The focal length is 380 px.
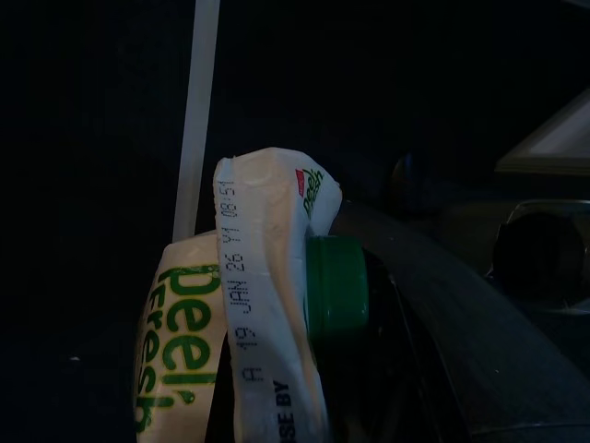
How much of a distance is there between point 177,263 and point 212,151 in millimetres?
528

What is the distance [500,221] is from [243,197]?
0.356 metres

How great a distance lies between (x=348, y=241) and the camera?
0.267 feet

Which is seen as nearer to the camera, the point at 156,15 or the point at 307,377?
the point at 307,377

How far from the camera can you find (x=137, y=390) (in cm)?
9.5

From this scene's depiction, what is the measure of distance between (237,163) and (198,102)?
1.809 ft

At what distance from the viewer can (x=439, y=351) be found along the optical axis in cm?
6.8

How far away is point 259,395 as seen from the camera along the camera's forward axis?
6.2cm

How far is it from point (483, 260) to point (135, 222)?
19.48 inches

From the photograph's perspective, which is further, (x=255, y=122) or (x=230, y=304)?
(x=255, y=122)

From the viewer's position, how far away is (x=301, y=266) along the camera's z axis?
0.241 ft

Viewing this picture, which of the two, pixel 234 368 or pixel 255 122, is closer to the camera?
pixel 234 368

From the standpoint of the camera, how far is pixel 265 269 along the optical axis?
0.234ft

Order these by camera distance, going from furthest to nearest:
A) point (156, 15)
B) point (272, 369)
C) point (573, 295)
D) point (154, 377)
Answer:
point (156, 15)
point (573, 295)
point (154, 377)
point (272, 369)

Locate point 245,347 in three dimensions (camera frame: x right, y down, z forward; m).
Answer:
(-0.009, 0.022, 0.065)

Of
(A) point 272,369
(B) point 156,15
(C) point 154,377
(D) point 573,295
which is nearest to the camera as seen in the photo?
(A) point 272,369

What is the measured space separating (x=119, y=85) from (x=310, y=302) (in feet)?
1.988

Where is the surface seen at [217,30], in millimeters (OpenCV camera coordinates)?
(-127, -299, 587)

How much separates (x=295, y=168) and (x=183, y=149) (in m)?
0.548

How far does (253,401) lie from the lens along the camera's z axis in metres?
0.062

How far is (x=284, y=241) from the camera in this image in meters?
0.074

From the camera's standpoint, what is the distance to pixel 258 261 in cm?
7.2

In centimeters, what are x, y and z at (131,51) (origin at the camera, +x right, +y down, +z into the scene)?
(-25.2, -25.6, 56.3)
